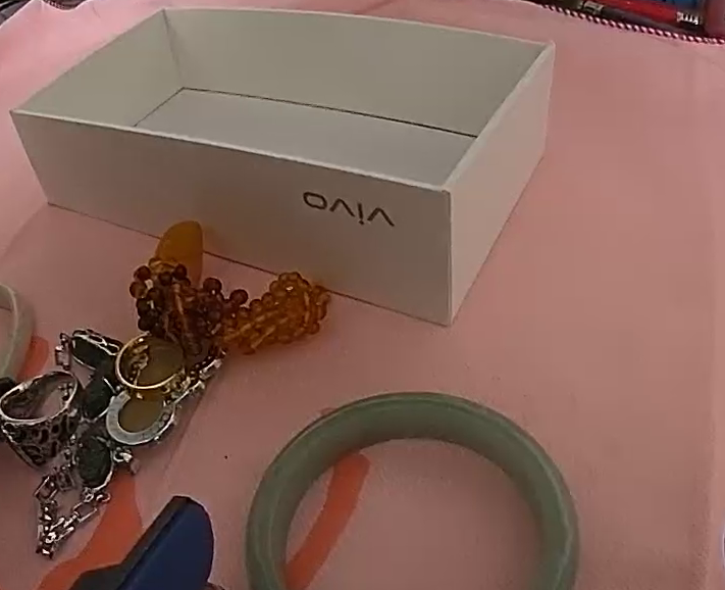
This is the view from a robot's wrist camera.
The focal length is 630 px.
Depth reading at point [371, 139] (cm)? Leave out the unit.
24.1
Depth reading at point [352, 364] (cm)? Leave out the unit.
16.7
Depth reading at point [386, 224] (cm)? Leave out the unit.
15.6
Depth reading at point [666, 452] (cm)? Leave out the unit.
13.4
